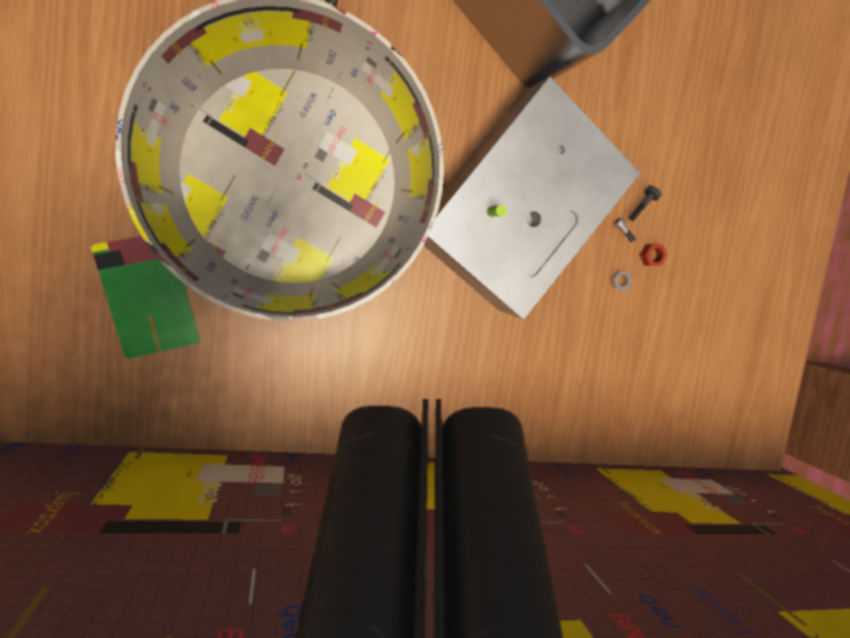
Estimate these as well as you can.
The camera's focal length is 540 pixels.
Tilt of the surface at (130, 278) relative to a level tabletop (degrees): 0 deg
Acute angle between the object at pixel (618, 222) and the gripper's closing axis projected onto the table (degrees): 45 deg
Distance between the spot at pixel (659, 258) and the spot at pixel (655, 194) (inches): 2.3 inches
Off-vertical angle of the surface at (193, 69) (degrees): 9 deg
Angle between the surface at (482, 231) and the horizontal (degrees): 0 deg
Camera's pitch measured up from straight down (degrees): 16 deg
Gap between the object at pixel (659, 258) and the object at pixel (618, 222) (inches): 0.6 inches
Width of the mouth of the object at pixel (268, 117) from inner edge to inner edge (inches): 7.1 inches
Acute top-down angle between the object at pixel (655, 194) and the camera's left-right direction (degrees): 48 deg
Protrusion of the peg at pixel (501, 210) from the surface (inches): 0.8 inches
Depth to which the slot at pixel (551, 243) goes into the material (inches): 0.2 inches
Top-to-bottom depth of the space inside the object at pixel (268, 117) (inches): 3.6 inches
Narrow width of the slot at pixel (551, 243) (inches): 0.5 inches
